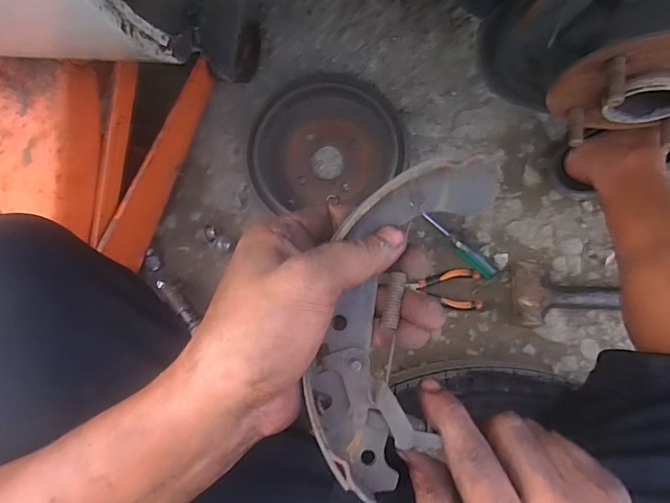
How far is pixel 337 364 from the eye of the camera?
0.686 ft

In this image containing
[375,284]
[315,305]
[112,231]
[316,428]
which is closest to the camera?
[315,305]

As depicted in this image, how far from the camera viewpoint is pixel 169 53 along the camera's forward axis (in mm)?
314

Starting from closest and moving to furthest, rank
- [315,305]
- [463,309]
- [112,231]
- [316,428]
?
[315,305] < [316,428] < [112,231] < [463,309]

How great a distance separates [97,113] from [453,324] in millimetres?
550

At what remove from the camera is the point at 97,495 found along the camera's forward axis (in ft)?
0.573

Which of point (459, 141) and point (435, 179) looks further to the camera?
point (459, 141)

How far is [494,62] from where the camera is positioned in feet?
1.258

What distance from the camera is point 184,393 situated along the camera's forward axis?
170 millimetres

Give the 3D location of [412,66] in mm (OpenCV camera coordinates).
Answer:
(124, -295, 693)

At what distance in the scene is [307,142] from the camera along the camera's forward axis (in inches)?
26.07

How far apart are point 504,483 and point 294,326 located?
117 mm

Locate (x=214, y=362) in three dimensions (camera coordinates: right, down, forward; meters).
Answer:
(-0.047, 0.044, 0.169)

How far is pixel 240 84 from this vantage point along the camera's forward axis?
0.680 m

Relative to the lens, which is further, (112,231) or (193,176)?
(193,176)

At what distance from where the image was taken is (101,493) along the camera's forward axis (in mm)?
174

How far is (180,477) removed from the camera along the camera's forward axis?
183mm

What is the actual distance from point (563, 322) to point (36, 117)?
72.0 cm

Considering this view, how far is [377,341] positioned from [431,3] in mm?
667

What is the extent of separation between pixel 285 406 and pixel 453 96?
619mm

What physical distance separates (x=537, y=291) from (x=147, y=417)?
566 mm

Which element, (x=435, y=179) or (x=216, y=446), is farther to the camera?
(x=435, y=179)

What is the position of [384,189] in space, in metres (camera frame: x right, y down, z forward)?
(0.023, -0.030, 0.205)
